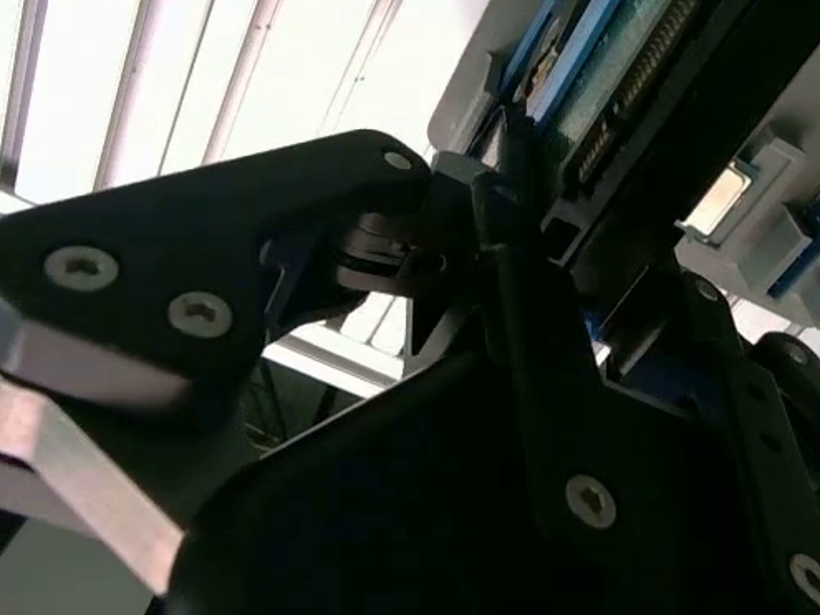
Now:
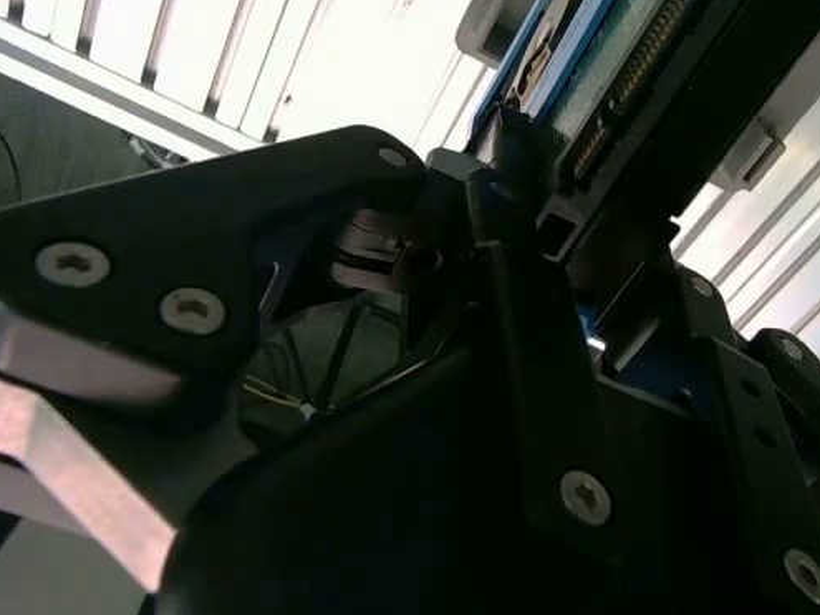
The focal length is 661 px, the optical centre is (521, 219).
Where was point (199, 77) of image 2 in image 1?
[77, 177]
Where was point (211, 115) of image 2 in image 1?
hidden
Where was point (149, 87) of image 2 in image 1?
[10, 190]
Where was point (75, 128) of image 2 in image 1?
hidden
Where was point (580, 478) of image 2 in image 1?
on the gripper
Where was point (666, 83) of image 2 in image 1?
moved
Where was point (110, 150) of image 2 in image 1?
hidden
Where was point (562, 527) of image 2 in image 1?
on the gripper
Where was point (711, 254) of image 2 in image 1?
hidden
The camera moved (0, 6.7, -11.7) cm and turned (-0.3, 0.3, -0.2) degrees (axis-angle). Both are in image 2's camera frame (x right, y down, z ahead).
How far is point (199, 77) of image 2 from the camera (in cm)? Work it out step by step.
In image 1: (77, 177)
Lens distortion: small
With the camera's turn undone = (77, 177) rotated by (0.3, -0.3, 0.2) degrees = (72, 172)
Parallax in x = 72 - 199 = -127 px
Pixels from centre = 72 - 521 = -449 px
Depth = (focal length × move right - pixels from centre × move ahead) / parallax = (661 × 0 - (-449) × (-11.7)) / (-127) = (0 - 5253.3) / (-127) = -5253.3 / (-127) = 41.4 cm
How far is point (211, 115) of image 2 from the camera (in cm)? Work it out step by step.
In image 1: hidden, so can't triangulate
Depth by eye ≈ 42.1 cm
